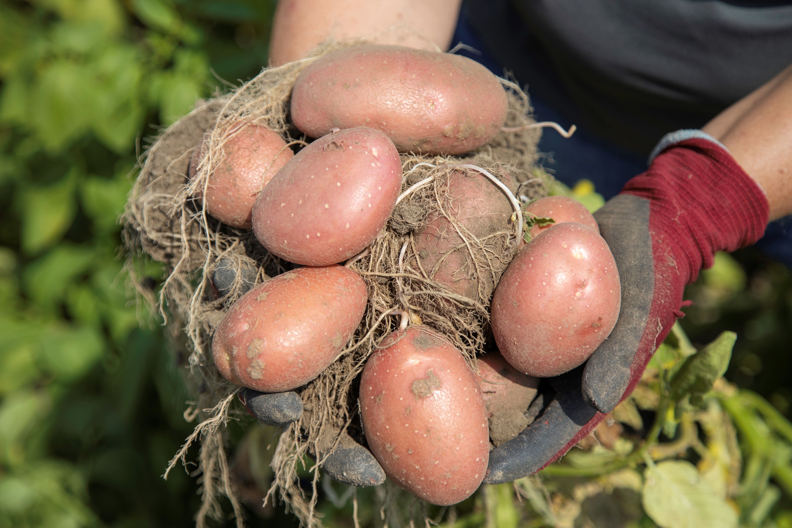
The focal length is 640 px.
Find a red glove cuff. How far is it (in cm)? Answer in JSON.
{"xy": [699, 205], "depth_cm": 31.7}
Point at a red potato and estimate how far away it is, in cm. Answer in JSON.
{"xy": [401, 97], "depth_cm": 30.1}
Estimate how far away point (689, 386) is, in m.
0.32
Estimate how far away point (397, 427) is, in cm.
26.8
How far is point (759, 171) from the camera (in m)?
0.32
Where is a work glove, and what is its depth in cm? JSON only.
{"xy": [652, 286], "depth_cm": 28.7}
